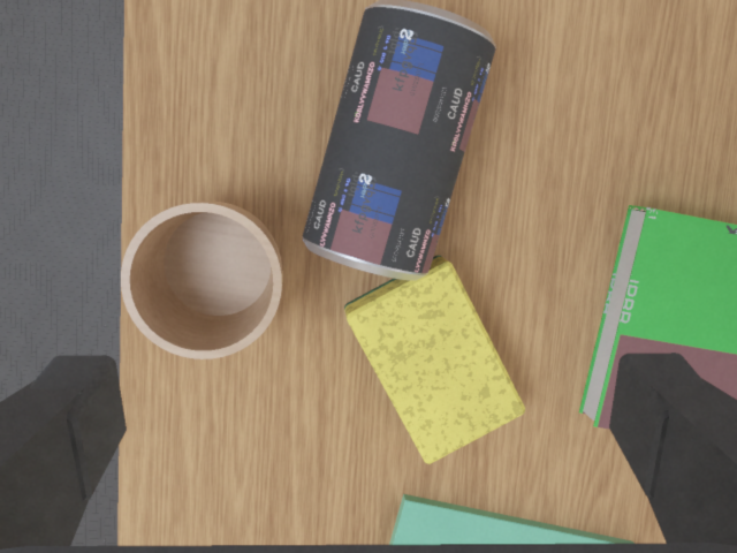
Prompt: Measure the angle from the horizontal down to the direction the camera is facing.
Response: ~79°.

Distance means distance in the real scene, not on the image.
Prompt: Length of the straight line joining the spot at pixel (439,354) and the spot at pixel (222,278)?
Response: ~12.3 centimetres.

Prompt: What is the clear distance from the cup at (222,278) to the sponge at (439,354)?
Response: ~3.8 centimetres.

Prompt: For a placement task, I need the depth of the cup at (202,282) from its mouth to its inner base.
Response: ~5.7 centimetres.

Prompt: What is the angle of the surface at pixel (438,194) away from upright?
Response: ~46°.

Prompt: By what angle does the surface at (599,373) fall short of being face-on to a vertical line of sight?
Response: ~87°.

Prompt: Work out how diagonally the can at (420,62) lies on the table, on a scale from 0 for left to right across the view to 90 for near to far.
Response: ~74°.

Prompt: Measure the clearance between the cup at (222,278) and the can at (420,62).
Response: ~1.3 centimetres.

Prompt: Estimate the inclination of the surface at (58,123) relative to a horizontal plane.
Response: ~0°.

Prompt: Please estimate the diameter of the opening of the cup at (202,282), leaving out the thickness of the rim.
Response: ~6.5 centimetres.

